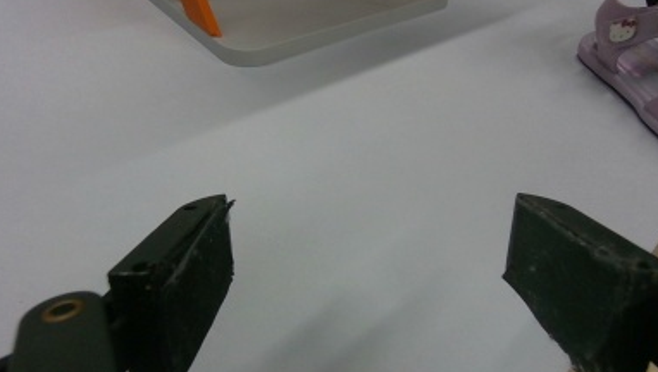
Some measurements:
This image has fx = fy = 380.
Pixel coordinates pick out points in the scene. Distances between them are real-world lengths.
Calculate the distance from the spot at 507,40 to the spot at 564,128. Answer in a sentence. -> The direct distance between the spot at 507,40 and the spot at 564,128 works out to 4.9 inches.
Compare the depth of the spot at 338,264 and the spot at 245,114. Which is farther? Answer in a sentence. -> In terms of distance to the camera, between the spot at 338,264 and the spot at 245,114 the larger belongs to the spot at 245,114.
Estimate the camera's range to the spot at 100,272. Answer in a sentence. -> The spot at 100,272 appears at a camera distance of 5.7 inches.
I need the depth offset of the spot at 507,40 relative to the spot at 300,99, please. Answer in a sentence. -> Relative to the camera, the spot at 507,40 is deeper than the spot at 300,99 by 3.3 inches.
